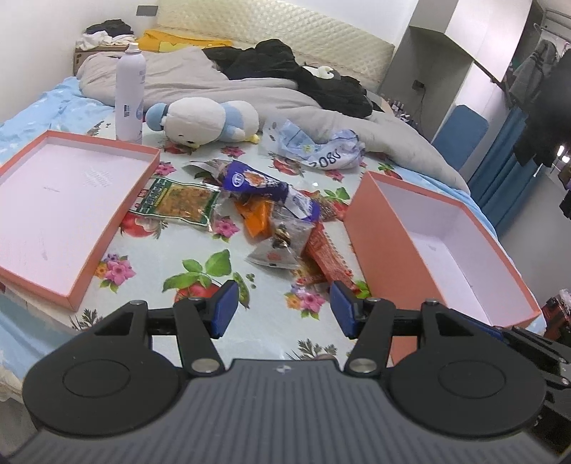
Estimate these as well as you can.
Tell me which of the point at <402, 104> and the point at <156, 322> sits nearer to the lens.
Answer: The point at <156, 322>.
What distance separates the point at <185, 224> from the point at <408, 185>? Round it.
Answer: 17 inches.
Measure how much further back the point at <395, 34> is relative to the point at <408, 185>. Round it.
Answer: 44 inches.
